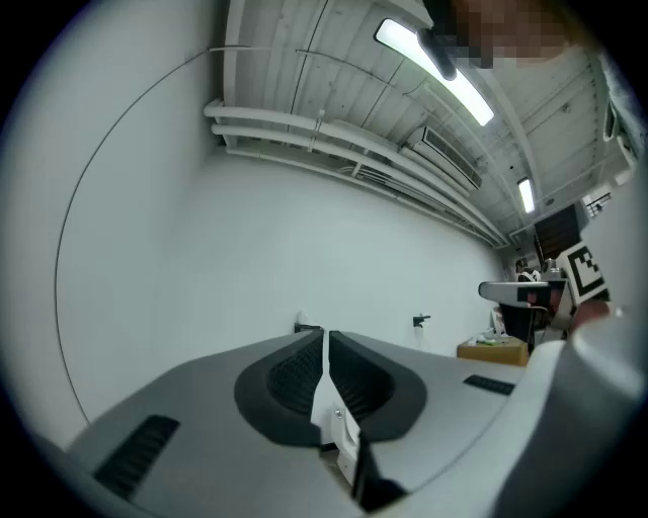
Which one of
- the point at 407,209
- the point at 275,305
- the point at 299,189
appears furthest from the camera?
the point at 407,209

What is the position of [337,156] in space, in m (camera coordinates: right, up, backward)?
(0.144, 1.159, -1.569)

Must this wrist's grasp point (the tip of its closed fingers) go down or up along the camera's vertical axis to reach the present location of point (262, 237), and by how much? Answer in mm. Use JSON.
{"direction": "up", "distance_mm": 196}

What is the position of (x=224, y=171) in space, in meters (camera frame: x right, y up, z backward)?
(-0.889, 0.757, -1.104)

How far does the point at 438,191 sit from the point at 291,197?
1.726 meters

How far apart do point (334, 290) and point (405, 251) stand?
0.917 meters

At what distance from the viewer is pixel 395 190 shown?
1.629 meters

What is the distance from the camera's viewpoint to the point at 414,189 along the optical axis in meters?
1.579

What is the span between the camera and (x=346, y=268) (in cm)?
120.4

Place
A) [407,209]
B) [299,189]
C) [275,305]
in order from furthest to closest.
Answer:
[407,209]
[299,189]
[275,305]

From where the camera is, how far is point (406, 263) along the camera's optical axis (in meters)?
1.451

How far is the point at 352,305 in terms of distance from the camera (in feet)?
3.701

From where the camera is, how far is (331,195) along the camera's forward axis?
1390 mm

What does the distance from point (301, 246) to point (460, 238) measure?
8.756 ft

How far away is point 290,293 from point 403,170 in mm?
1570

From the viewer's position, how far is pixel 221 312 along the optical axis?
818mm

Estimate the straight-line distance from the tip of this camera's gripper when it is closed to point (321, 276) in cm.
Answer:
100.9

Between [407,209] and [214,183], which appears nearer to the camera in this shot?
[214,183]

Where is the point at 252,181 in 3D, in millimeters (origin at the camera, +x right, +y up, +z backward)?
(-621, 648, -1163)

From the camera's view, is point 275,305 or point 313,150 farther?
point 313,150

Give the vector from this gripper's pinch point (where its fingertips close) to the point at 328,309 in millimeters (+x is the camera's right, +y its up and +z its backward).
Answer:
(17, -320, -947)

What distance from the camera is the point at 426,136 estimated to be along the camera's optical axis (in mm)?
1020

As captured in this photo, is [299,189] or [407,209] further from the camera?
[407,209]

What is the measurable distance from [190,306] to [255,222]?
2.392 feet

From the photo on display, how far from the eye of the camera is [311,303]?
1.031m

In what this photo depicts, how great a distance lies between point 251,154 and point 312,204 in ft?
2.419

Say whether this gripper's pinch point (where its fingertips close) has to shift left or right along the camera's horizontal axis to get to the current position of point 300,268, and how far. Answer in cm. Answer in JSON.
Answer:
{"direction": "left", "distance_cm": 18.6}
